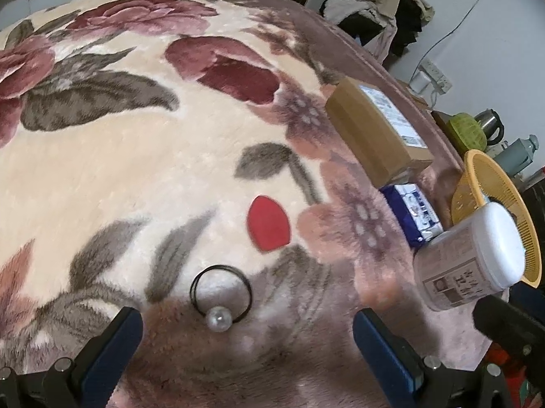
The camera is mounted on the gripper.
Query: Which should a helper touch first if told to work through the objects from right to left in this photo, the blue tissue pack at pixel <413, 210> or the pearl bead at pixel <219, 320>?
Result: The blue tissue pack.
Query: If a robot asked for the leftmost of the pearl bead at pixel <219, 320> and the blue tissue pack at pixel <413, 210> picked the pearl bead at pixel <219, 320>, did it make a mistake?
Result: No.
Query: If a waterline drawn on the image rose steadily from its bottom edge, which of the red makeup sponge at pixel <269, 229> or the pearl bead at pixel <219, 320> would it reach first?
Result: The pearl bead.
